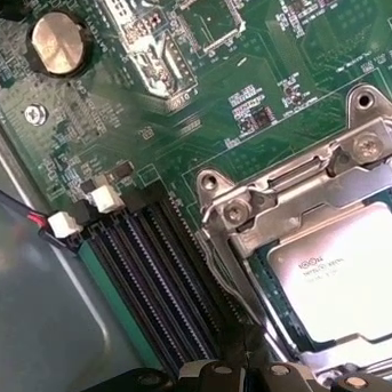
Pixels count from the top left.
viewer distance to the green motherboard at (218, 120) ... 152 mm
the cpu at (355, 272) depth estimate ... 143 mm
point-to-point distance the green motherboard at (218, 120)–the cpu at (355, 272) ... 67 mm
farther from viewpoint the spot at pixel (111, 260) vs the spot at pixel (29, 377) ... the spot at pixel (111, 260)
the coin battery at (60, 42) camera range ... 156 mm
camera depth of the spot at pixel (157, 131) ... 159 mm
